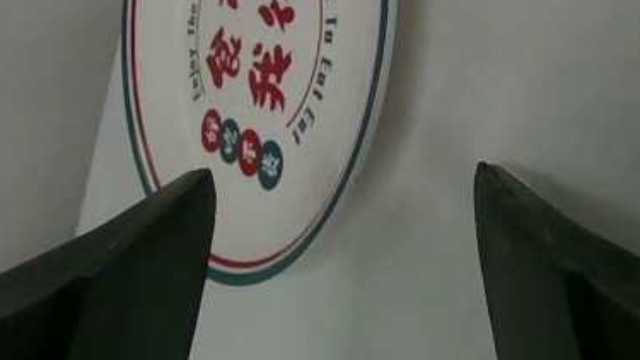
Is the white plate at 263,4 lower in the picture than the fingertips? No.
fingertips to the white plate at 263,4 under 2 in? No.
